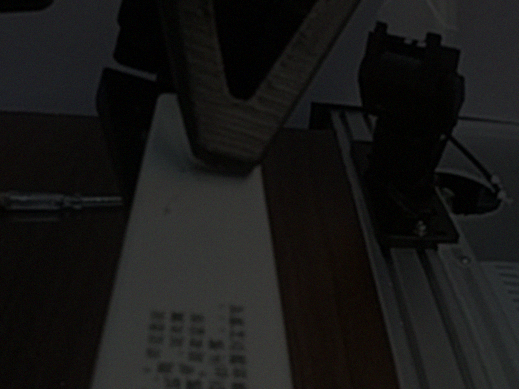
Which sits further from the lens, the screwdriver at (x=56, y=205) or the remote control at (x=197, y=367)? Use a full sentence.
Between the remote control at (x=197, y=367) and the screwdriver at (x=56, y=205), the object deeper in the scene is the screwdriver.
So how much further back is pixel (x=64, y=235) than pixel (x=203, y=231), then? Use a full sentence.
Pixel (x=64, y=235) sits deeper in the scene than pixel (x=203, y=231), by 36 cm.
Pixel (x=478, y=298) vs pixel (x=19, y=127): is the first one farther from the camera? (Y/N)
N
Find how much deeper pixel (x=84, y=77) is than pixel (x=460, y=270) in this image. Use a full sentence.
Relative to the camera, pixel (x=84, y=77) is deeper than pixel (x=460, y=270) by 27 cm.
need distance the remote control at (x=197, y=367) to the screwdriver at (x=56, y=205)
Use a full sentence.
The screwdriver at (x=56, y=205) lies at a distance from the remote control at (x=197, y=367) of about 45 cm.
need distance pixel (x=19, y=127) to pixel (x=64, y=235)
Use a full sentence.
Pixel (x=19, y=127) and pixel (x=64, y=235) are 25 cm apart.
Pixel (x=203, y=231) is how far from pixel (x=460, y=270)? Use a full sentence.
Taking depth into account, pixel (x=460, y=270) and pixel (x=203, y=231) are 40 cm apart.
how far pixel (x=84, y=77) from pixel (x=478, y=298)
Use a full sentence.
The straight-line distance between pixel (x=84, y=77) and pixel (x=478, y=298) is 54 cm.
